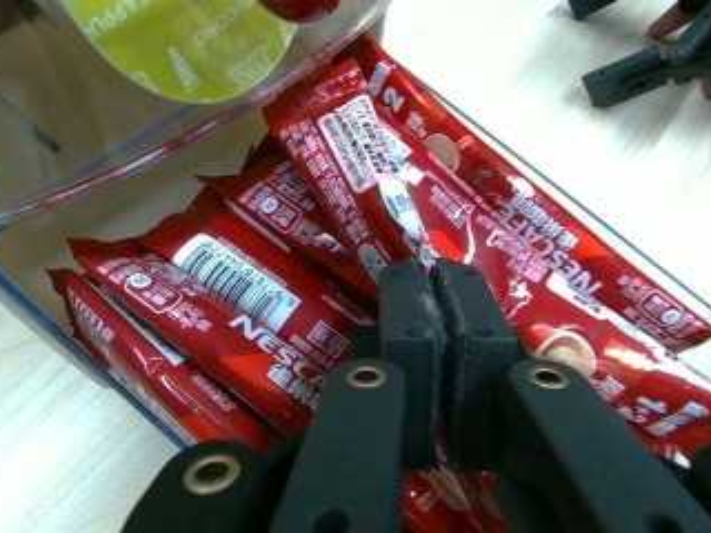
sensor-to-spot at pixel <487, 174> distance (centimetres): 15
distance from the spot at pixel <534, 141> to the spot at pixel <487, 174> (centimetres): 13
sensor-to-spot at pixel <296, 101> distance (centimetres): 11
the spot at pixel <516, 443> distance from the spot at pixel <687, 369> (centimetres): 7
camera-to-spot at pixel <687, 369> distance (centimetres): 11
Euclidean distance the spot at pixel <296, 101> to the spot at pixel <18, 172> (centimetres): 6
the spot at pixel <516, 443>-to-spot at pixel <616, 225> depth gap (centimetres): 16
